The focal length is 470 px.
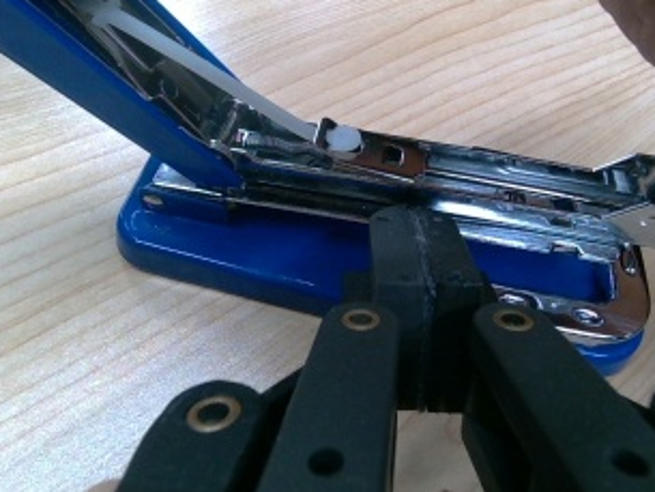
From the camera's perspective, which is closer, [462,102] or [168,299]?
[168,299]

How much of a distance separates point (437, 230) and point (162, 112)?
2.36 inches

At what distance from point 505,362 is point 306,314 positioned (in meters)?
0.064

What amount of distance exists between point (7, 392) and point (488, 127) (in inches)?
6.09

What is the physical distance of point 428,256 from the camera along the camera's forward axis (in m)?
0.080

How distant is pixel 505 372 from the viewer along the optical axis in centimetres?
5.8

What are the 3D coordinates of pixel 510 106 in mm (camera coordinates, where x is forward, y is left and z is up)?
(168, -68, 52)

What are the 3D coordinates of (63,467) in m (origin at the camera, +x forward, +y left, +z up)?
(0.096, 0.052, -0.044)

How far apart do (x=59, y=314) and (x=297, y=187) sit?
63mm

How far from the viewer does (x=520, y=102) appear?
0.170 metres

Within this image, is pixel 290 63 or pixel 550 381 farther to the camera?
pixel 290 63

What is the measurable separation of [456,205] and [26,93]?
0.137 metres

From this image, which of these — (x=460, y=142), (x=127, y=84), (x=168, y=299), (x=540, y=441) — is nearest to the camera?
(x=540, y=441)

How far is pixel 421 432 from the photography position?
10.3 cm

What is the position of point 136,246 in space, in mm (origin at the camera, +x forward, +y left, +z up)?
(114, 45, 0)

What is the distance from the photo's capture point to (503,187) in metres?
0.104

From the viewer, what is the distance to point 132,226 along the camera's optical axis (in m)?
0.115

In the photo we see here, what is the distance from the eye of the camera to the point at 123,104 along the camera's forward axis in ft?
0.306

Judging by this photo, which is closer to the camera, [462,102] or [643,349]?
[643,349]

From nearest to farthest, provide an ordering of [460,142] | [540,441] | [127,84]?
[540,441] < [127,84] < [460,142]

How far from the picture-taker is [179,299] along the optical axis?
0.383ft

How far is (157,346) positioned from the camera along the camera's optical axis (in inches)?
4.33

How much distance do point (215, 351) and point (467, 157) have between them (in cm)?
7.2
